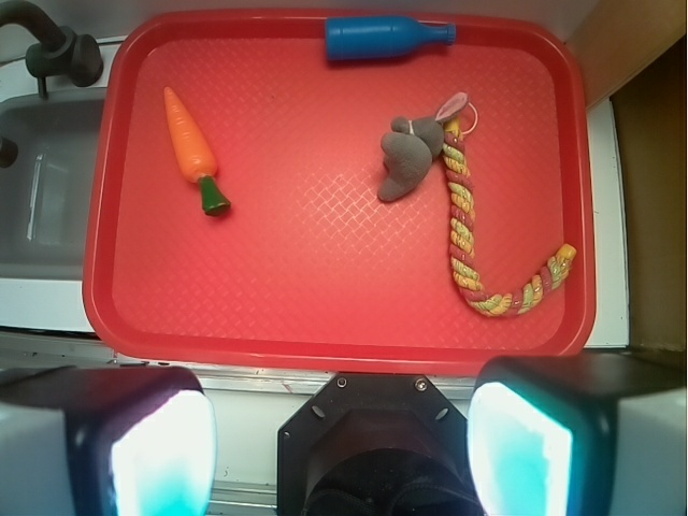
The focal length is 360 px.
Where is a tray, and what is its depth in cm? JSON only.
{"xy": [321, 311], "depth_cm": 29.6}
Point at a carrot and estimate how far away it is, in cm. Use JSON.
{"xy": [190, 147], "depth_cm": 29.6}
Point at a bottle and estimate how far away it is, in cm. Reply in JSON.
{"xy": [385, 38], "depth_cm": 29.4}
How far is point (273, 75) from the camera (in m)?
0.316
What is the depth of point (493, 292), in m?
0.291
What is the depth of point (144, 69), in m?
0.322
